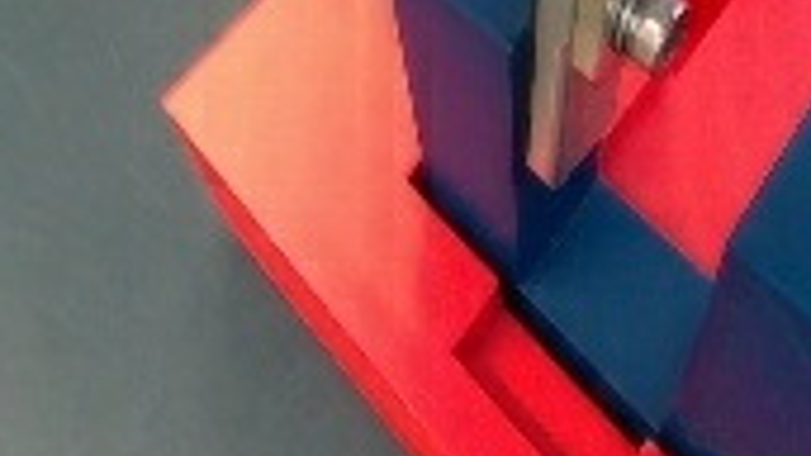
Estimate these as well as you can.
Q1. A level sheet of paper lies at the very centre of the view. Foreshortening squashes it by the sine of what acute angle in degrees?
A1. 60

